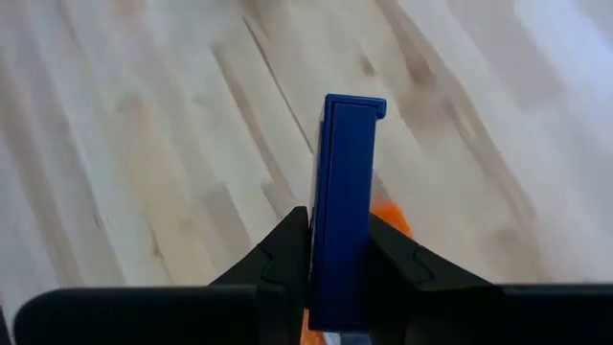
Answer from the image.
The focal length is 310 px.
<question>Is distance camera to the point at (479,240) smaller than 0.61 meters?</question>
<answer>Yes.</answer>
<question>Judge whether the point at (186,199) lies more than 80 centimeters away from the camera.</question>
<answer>No.</answer>
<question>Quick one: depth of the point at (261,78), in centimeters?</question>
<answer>31 centimeters.</answer>
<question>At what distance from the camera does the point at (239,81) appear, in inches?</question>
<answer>12 inches.</answer>
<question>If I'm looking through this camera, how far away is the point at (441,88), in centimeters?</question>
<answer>28 centimeters.</answer>
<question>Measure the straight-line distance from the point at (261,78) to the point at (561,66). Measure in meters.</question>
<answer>0.27 meters.</answer>
